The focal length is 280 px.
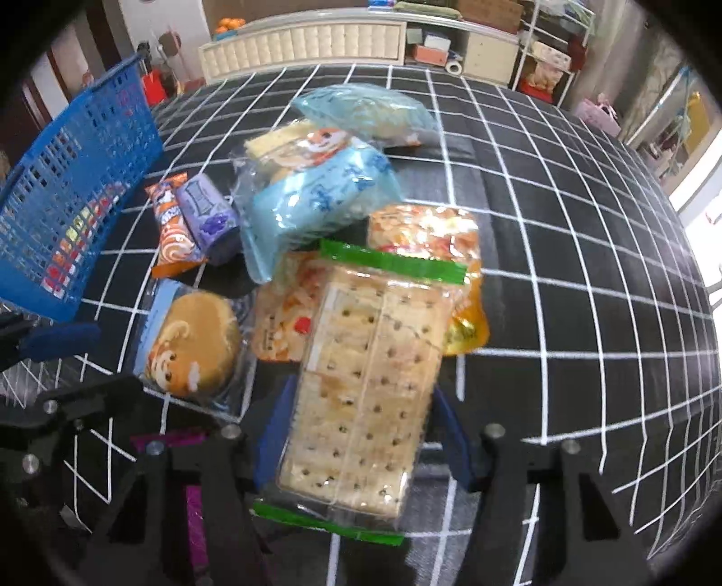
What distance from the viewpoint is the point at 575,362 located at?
0.121 meters

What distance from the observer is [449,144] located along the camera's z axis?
189 mm

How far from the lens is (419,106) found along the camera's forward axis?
0.169 meters

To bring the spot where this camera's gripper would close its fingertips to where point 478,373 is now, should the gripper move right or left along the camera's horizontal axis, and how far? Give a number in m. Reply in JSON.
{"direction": "right", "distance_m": 0.054}

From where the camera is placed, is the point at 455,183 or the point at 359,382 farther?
the point at 455,183

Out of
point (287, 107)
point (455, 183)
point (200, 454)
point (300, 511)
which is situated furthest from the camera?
point (287, 107)

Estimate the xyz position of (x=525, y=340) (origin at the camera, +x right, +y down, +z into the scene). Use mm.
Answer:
(85, 18, 127)

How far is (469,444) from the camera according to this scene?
0.229 ft

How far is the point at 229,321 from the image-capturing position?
0.109 m

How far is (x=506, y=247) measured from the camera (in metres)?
0.149

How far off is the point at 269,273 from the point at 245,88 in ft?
1.058

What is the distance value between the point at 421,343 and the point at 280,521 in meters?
0.103

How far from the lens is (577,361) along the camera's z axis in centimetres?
12.1

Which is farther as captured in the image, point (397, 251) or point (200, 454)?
point (397, 251)

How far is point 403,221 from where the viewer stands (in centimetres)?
14.8

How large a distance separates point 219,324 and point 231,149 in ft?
0.573

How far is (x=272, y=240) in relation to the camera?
0.121 meters

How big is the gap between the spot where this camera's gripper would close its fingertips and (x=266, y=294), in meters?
0.066

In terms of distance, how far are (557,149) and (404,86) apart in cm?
18.2

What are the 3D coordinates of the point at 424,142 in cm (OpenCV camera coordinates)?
(4.9, -13.1, 18.9)

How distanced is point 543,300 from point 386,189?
0.357 feet

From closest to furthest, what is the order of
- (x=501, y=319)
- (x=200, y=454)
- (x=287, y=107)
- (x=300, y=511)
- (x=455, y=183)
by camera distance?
(x=200, y=454) → (x=300, y=511) → (x=501, y=319) → (x=455, y=183) → (x=287, y=107)

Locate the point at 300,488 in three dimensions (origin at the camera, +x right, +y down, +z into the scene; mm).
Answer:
(-24, 71, 90)

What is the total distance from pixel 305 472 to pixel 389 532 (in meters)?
0.047

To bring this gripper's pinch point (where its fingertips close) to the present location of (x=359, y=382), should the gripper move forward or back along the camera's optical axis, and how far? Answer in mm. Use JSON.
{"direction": "back", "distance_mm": 30}

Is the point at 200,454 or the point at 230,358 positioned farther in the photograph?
the point at 230,358

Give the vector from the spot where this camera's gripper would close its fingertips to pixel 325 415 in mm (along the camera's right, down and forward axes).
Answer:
(-15, 4, -33)
